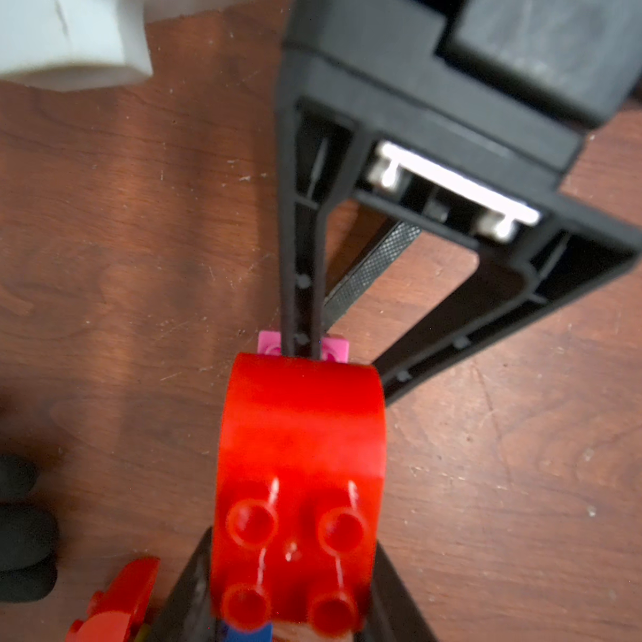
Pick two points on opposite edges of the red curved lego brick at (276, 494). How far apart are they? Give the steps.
Physical span ≈ 3.1 cm
Edge pixels: (216, 490), (381, 502)
Span in pixels = √((381 − 216)² + (502 − 490)²) = 165 px
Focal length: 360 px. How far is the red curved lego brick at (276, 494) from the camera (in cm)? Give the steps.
Depth = focal length × physical span ÷ span in pixels = 360 × 3.1 ÷ 165 = 6.8 cm
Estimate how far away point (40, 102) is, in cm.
16.3
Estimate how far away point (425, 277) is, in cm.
15.9
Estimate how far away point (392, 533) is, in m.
0.17
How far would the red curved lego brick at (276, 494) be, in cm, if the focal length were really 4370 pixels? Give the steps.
Depth = focal length × physical span ÷ span in pixels = 4370 × 3.1 ÷ 165 = 82.1 cm
